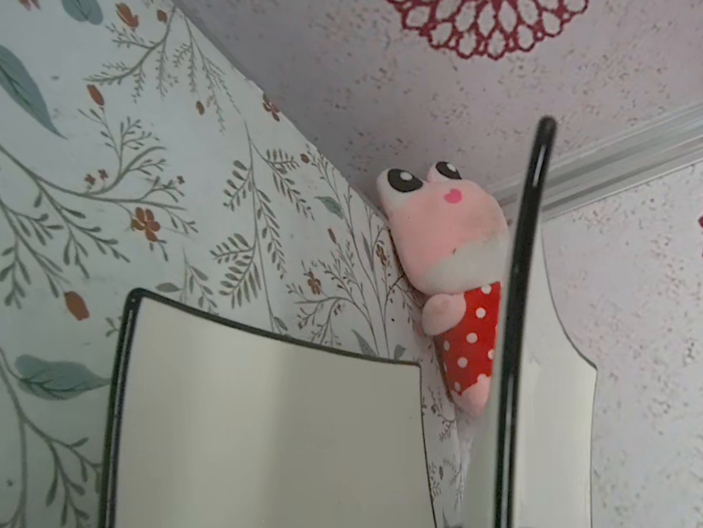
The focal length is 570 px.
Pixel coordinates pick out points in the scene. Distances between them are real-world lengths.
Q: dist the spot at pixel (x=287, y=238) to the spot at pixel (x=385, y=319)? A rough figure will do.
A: 4in
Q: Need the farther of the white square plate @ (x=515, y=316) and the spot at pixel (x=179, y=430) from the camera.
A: The spot at pixel (x=179, y=430)
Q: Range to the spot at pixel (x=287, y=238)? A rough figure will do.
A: 13in
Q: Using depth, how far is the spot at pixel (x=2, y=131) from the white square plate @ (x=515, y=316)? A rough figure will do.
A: 8in
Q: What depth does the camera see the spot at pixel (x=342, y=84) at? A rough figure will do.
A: 18in
